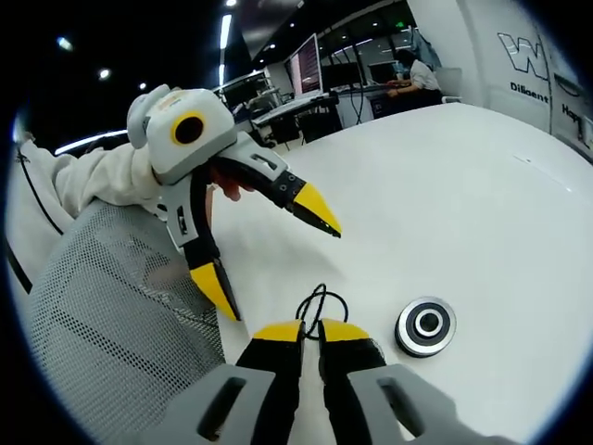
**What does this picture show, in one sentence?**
A fisheye view of a white table in an office, where two grippers with yellow tips are near a thin black loop and a round black-and-silver part, while a person sits at a desk in the background.

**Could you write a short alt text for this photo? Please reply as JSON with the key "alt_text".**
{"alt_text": "Two yellow-tipped grippers over a white table holding a thin black loop and a round metal part, with an office behind"}

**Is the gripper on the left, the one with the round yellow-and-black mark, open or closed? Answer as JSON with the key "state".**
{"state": "open"}

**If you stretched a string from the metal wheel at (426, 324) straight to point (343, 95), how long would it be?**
88.1 in

